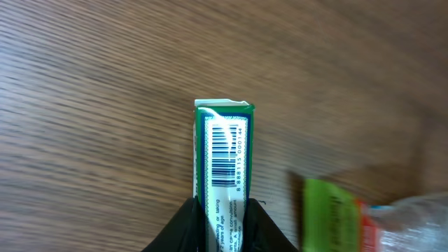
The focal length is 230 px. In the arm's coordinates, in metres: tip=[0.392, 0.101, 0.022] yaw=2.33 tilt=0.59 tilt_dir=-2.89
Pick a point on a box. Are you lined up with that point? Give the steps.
Box: pixel (222, 159)
Spot straight below the gripper: (221, 208)
Error right in the image: about -0.006 m
Error up in the image: about 0.022 m
Image right, in the arm's axes = (cos(yaw), sin(yaw)) = (cos(2.33), sin(2.33)) = (-0.688, 0.725)
Image up, in the arm's axes = (-sin(yaw), cos(yaw)) = (-0.725, -0.688)
Move = error right * image right + error up * image up = -0.006 * (-0.688, 0.725) + 0.022 * (-0.725, -0.688) = (-0.012, -0.019) m
Target = tip + move = (0.392, 0.101) + (-0.012, -0.019) = (0.380, 0.082) m
Length of the move = sqrt((-0.012)^2 + (-0.019)^2) = 0.022 m
Lined up (within 0.02 m)? 0.022 >= 0.02, so no
